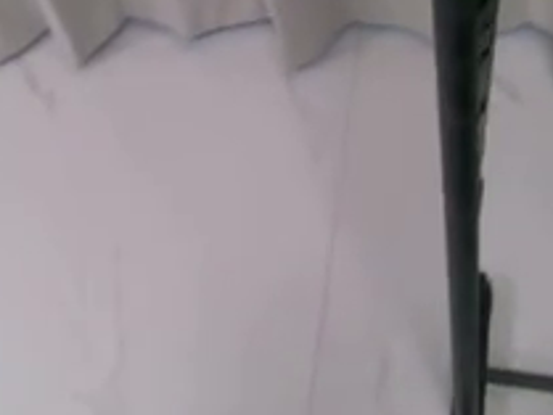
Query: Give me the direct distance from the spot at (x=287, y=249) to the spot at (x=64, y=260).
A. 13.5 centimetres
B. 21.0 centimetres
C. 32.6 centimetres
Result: C
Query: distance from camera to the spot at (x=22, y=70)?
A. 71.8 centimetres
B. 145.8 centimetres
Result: B
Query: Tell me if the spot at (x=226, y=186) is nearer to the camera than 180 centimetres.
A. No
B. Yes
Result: B
